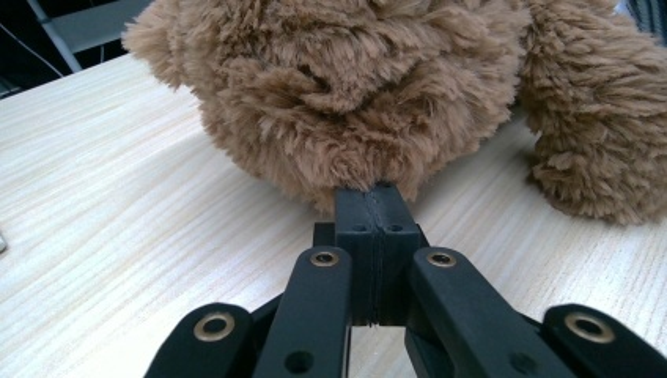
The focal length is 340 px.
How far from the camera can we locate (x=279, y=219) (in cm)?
16.7

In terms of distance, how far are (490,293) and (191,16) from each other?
0.10m

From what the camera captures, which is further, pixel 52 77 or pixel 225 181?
pixel 52 77

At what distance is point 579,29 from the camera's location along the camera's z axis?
134mm

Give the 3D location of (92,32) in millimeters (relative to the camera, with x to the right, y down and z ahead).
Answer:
(-1157, -752, 1623)

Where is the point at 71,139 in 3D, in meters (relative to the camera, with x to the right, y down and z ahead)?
(-0.189, -0.036, 0.244)

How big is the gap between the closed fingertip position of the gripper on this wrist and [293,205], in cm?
6.7

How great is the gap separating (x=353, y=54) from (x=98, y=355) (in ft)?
0.46

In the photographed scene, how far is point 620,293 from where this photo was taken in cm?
12.4

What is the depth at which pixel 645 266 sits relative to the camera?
0.429 ft

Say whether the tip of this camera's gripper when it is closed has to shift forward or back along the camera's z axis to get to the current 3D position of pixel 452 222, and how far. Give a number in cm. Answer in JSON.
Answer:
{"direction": "forward", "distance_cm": 4.2}

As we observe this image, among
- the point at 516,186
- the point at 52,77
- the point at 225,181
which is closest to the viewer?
the point at 516,186

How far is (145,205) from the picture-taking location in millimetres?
184

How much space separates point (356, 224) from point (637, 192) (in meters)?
0.13

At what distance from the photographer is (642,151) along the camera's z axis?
129mm

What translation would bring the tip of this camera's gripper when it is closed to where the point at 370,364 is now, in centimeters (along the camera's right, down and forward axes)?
(0.3, 5.2, 0.2)

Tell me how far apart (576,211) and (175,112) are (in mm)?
260

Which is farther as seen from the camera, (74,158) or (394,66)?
(74,158)

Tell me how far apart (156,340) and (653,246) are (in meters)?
0.20

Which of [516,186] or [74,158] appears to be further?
[74,158]

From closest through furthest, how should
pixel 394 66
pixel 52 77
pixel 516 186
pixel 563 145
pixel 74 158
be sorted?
1. pixel 394 66
2. pixel 563 145
3. pixel 516 186
4. pixel 74 158
5. pixel 52 77

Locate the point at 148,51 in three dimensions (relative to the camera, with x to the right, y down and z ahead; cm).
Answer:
(-6.8, -5.1, 12.5)

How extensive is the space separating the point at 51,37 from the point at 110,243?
1918 mm

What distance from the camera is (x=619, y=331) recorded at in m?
0.06

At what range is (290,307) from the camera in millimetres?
59

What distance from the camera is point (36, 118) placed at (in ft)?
0.90

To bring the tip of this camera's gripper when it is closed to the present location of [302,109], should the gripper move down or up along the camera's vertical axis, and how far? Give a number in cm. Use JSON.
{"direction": "up", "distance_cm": 3.0}
